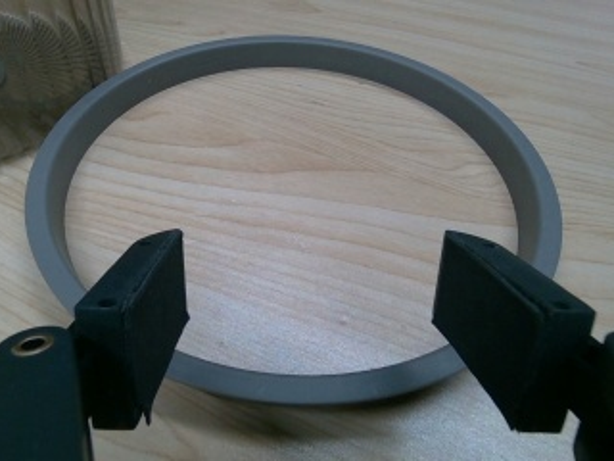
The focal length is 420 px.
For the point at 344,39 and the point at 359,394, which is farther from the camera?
the point at 344,39

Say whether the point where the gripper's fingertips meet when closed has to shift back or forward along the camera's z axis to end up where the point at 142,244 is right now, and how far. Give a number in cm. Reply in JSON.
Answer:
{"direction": "back", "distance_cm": 2.5}

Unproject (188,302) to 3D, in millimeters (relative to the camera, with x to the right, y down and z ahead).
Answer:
(-40, 24, 139)

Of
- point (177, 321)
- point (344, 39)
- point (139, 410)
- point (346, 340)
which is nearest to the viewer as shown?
point (139, 410)

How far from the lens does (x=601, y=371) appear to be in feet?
0.214

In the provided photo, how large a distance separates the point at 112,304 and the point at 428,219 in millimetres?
137

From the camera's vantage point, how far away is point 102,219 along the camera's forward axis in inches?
6.30

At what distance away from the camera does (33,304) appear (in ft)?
0.437

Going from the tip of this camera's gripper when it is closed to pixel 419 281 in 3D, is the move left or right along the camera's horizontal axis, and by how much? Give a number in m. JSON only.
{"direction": "right", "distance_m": 0.040}

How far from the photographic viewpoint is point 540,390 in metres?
0.071

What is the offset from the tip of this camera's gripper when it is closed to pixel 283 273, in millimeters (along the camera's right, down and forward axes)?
(-9, 9, 38)

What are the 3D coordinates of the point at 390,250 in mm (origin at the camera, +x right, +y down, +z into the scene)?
(31, 8, 162)

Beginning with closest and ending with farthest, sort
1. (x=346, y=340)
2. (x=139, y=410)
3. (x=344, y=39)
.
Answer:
(x=139, y=410) < (x=346, y=340) < (x=344, y=39)

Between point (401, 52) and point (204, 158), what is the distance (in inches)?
6.19

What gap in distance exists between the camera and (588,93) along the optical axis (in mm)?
251

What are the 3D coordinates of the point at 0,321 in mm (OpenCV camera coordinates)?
(-100, 30, 128)

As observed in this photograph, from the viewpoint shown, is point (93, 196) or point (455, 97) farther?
point (455, 97)

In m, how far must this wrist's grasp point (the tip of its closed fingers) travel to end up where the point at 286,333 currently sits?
0.036

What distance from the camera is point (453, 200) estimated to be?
183 mm

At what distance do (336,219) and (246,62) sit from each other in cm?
12.7

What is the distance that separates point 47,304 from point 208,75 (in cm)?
15.5

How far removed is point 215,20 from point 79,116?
5.74 inches

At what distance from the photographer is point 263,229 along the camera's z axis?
164 mm

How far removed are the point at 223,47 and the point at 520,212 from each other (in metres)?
0.175

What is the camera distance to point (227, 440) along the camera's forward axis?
0.113 meters

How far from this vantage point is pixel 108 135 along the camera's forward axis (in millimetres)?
195

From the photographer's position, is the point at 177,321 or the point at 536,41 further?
the point at 536,41
